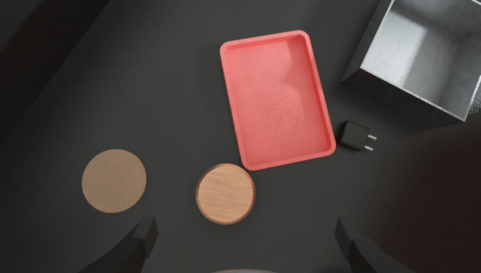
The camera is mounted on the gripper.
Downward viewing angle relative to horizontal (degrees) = 81°
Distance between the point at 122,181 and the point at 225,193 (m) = 0.160 meters
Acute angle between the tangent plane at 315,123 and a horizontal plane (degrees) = 0°
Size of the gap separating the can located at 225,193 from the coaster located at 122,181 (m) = 0.080 meters
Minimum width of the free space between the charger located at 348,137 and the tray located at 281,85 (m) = 0.011 meters
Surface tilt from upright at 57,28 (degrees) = 0°
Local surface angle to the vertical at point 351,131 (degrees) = 90°
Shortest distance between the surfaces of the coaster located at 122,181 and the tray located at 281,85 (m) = 0.147 meters
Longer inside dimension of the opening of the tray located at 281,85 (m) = 0.194 meters
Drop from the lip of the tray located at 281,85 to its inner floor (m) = 0.016 meters
